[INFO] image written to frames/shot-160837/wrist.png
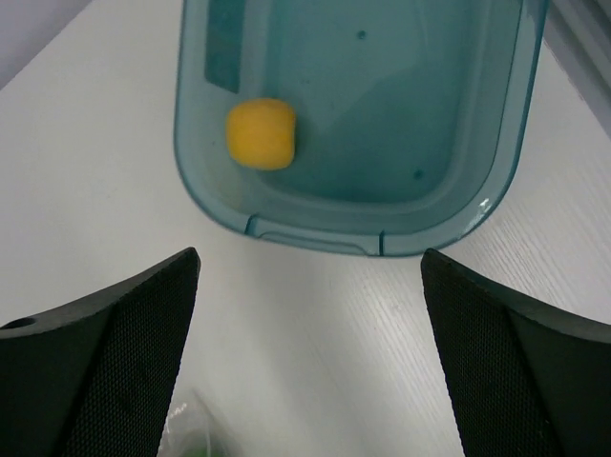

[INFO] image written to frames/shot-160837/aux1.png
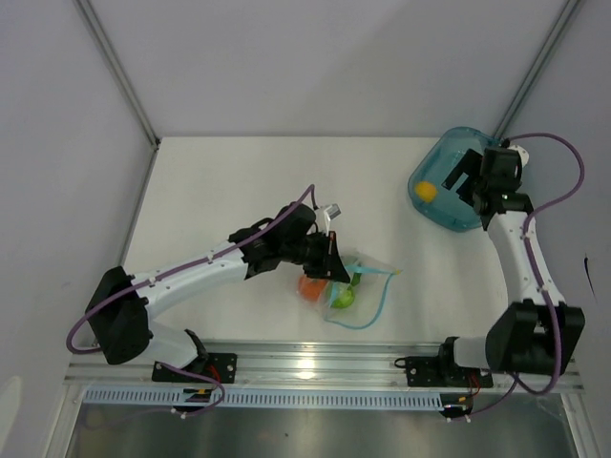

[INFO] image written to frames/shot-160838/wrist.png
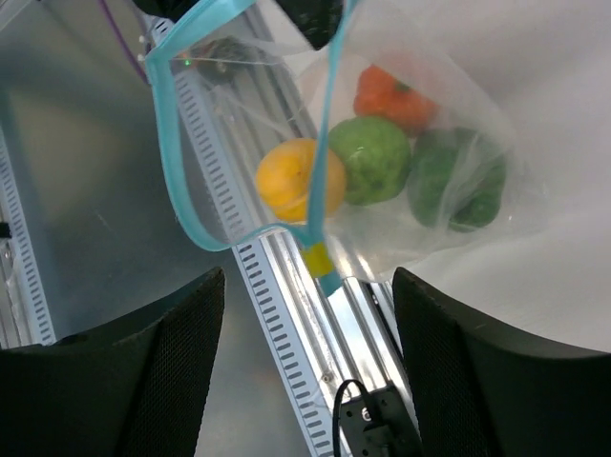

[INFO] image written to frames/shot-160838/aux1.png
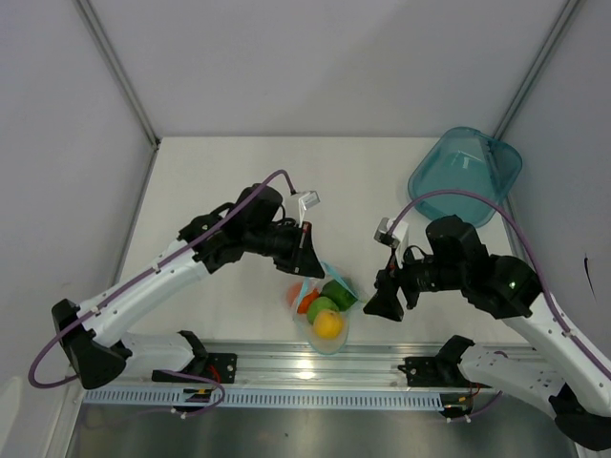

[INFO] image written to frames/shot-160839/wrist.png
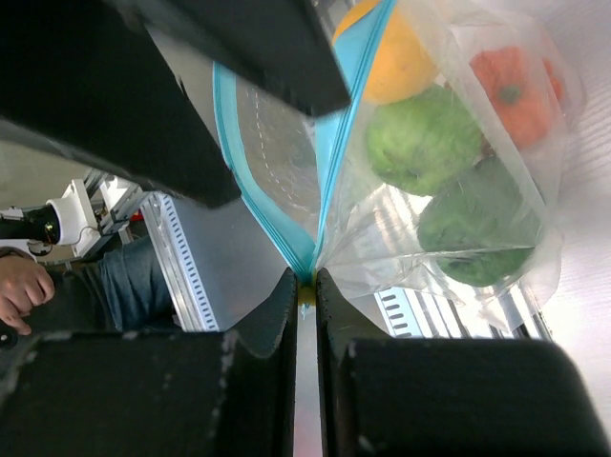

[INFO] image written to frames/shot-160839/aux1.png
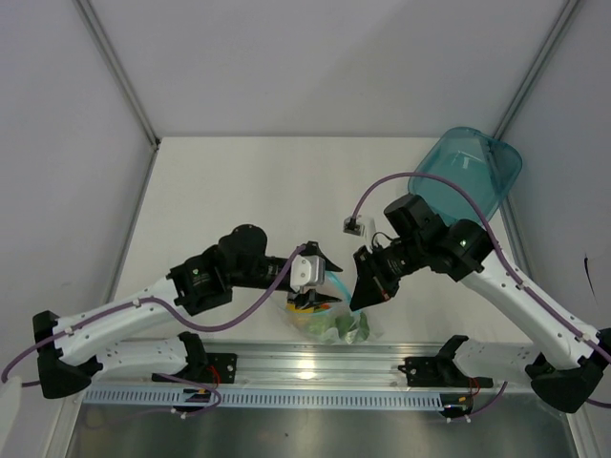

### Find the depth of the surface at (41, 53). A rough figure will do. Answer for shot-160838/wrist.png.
roughly 618 mm

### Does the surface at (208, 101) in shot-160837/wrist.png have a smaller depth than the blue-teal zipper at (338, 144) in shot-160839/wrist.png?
no

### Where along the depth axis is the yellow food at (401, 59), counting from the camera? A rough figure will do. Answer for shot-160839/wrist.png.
roughly 234 mm

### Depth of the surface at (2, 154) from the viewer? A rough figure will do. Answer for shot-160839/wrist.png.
roughly 1486 mm

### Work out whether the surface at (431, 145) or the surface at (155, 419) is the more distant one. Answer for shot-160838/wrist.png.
the surface at (431, 145)

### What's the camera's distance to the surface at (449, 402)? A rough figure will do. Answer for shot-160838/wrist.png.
roughly 89 mm

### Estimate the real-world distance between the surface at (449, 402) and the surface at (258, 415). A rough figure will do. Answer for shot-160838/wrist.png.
roughly 399 mm

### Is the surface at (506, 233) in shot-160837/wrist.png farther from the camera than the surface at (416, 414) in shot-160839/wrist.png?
yes

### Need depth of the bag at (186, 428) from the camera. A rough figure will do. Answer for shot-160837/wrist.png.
roughly 399 mm

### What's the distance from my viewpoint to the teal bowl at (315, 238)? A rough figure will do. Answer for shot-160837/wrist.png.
roughly 273 mm

